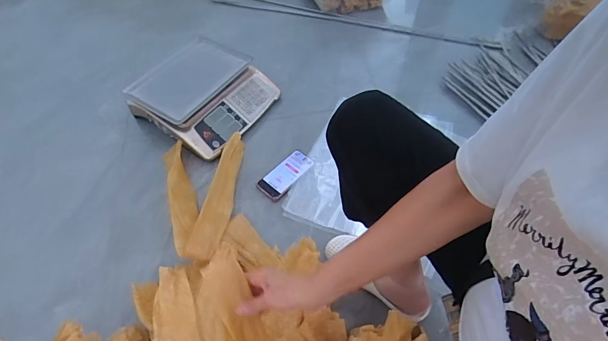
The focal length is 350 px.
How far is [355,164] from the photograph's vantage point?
1.762 ft

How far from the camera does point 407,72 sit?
3.966 ft

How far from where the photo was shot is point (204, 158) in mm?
955

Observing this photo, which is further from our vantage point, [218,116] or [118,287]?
[218,116]

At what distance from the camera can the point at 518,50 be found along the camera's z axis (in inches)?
45.54

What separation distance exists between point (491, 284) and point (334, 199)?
1.648 feet

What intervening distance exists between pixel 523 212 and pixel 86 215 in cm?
89.5

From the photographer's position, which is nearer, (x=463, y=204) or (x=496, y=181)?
(x=496, y=181)

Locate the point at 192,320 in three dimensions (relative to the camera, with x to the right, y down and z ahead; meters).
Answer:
(-0.201, 0.271, 0.631)

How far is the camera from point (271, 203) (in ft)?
2.88

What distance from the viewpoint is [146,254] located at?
0.87 meters

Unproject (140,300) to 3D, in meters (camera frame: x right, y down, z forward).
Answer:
(-0.329, 0.262, 0.704)

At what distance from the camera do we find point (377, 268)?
0.44 meters

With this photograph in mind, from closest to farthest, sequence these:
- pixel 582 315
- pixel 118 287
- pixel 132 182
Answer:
1. pixel 582 315
2. pixel 118 287
3. pixel 132 182

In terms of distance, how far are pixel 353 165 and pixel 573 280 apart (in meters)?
0.33

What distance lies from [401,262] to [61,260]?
0.78 meters

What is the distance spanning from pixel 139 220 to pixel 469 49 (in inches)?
45.34

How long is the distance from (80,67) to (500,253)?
1.47 meters

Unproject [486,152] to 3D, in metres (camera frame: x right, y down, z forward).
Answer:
(0.181, -0.018, 0.347)

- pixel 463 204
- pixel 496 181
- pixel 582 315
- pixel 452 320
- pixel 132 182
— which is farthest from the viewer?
pixel 132 182

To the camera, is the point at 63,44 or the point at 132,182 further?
the point at 63,44

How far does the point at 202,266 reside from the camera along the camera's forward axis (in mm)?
742

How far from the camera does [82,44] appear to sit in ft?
4.44
